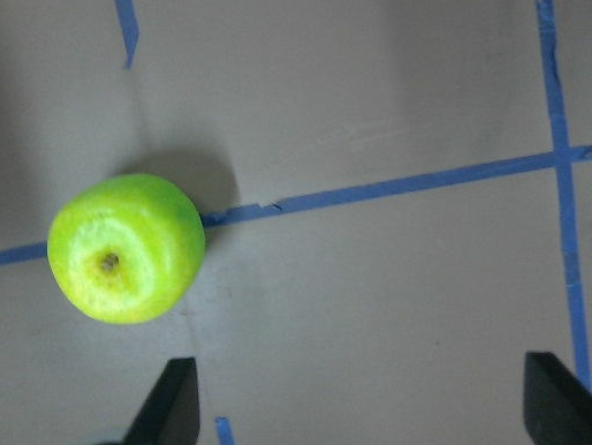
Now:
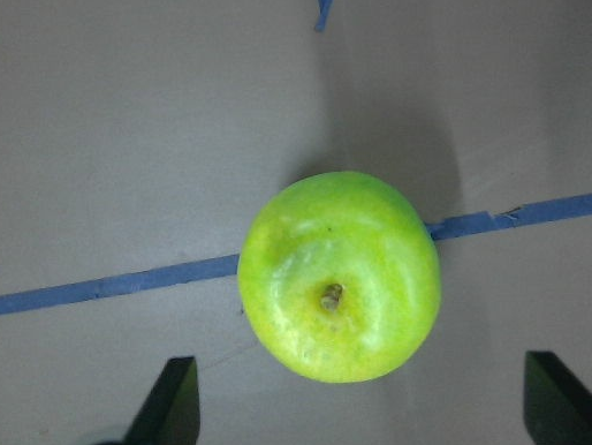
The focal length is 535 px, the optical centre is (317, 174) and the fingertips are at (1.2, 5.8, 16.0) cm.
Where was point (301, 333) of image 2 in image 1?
[87, 287]
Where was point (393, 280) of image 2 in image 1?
[150, 250]
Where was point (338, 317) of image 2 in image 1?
[112, 276]
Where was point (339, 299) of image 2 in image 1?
[113, 264]
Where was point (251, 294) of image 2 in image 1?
[54, 261]
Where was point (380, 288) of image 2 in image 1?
[141, 255]
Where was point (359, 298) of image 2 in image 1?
[127, 262]
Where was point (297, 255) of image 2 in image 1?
[83, 232]
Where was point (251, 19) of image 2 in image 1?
[75, 58]
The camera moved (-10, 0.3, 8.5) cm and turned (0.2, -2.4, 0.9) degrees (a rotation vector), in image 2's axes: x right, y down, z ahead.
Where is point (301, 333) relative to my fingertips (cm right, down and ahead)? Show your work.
Match in image 1: (87, 287)
Lens distortion: small
With the camera's turn undone = (87, 287) rotated by (-0.2, 2.4, -0.9) degrees = (115, 290)
Disparity in x = 115 − 301 = -186 px
Pixels from centre = 115 − 317 = -202 px
Depth = (focal length × move right − pixels from centre × move ahead) ÷ disparity = (535 × (-10) − (-202) × 8.5) ÷ (-186) = (-5350 − (-1717)) ÷ (-186) = -3633 ÷ (-186) = 19.5 cm
Right of the camera = (x − centre x) × depth ÷ focal length = (301 − 317) × 19.5 ÷ 535 = -0.6 cm
Down from the camera = (y − centre y) × depth ÷ focal length = (333 − 174) × 19.5 ÷ 535 = 5.8 cm
From the fingertips = (right, down, depth) − fingertips = (-0.6, 5.8, 19.5) − (1.2, 5.8, 16.0) = (-1.8, 0.0, 3.5) cm
Between the fingers? no
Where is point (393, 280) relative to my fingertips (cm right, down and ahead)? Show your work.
Match in image 1: (150, 250)
Lens distortion: small
With the camera's turn undone = (150, 250) rotated by (-0.2, 2.4, -0.9) degrees = (175, 253)
Disparity in x = 175 − 393 = -218 px
Pixels from centre = 175 − 317 = -142 px
Depth = (focal length × move right − pixels from centre × move ahead) ÷ disparity = (535 × (-10) − (-142) × 8.5) ÷ (-218) = (-5350 − (-1207)) ÷ (-218) = -4143 ÷ (-218) = 19.0 cm
Right of the camera = (x − centre x) × depth ÷ focal length = (393 − 317) × 19.0 ÷ 535 = 2.7 cm
Down from the camera = (y − centre y) × depth ÷ focal length = (280 − 174) × 19.0 ÷ 535 = 3.8 cm
From the fingertips = (right, down, depth) − fingertips = (2.7, 3.8, 19.0) − (1.2, 5.8, 16.0) = (1.5, -2.0, 3.0) cm
Between the fingers? no
